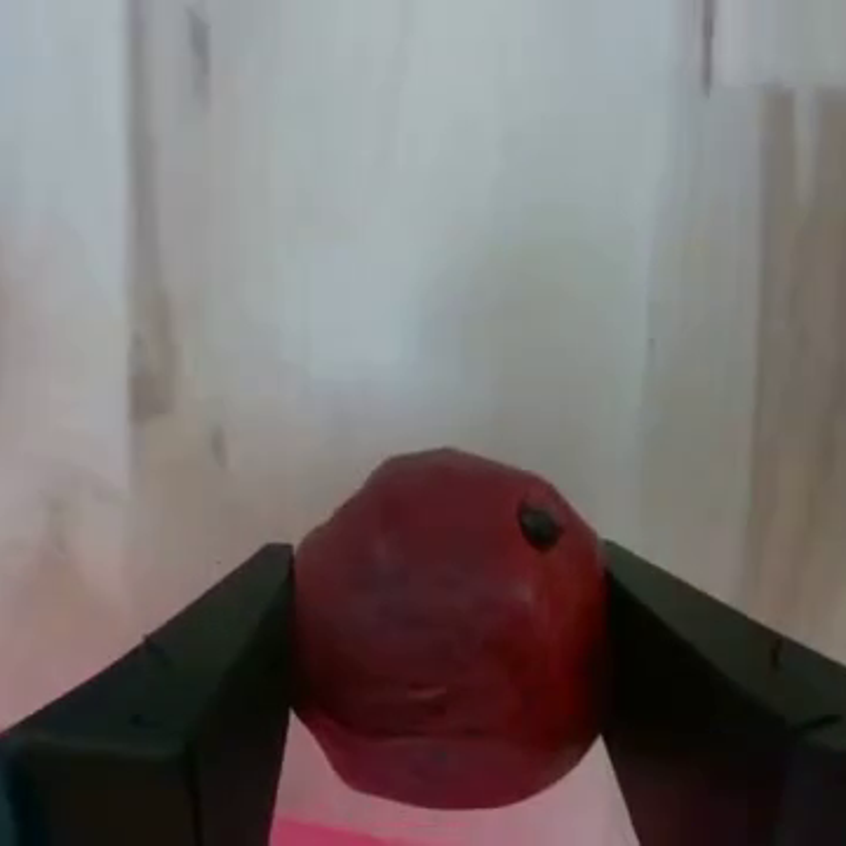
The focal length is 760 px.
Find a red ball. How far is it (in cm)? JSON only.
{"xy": [447, 572], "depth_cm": 8.3}
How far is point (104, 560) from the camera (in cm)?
14.1
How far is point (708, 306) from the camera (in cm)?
11.6
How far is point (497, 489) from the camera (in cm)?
9.0
